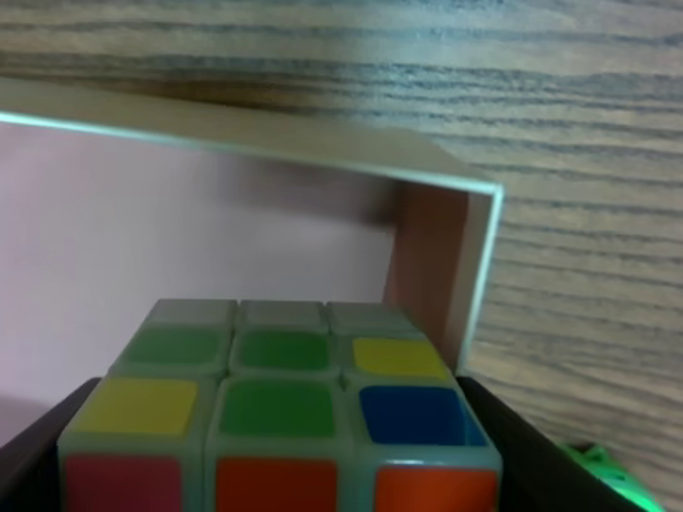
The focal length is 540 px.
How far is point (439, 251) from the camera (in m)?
0.121
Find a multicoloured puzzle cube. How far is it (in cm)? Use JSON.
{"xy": [276, 418], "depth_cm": 6.9}
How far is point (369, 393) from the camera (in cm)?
7.6
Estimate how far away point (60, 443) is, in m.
0.067
